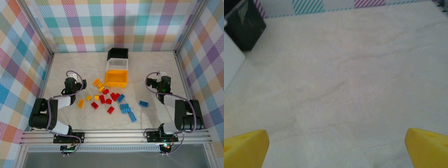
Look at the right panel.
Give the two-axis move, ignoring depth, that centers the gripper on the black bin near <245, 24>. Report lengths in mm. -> left 188 mm and up 59 mm
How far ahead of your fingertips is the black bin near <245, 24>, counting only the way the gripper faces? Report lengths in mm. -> about 240 mm
